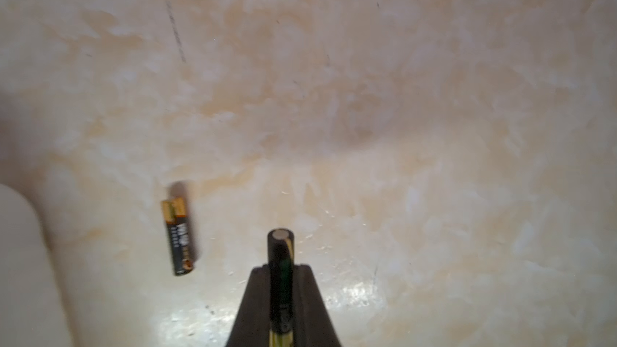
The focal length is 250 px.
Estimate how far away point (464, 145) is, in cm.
17.2
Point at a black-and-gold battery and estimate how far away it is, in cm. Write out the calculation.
Position in the image: (173, 207)
Edge pixels: (172, 200), (186, 273)
Apparent size = √((186 − 172)² + (273 − 200)²) = 74 px
True size ≈ 4.9 cm
Depth = focal length × true size / apparent size = 250 × 4.9 / 74 = 16.6 cm
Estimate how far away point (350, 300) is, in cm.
17.7
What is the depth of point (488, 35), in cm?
17.0
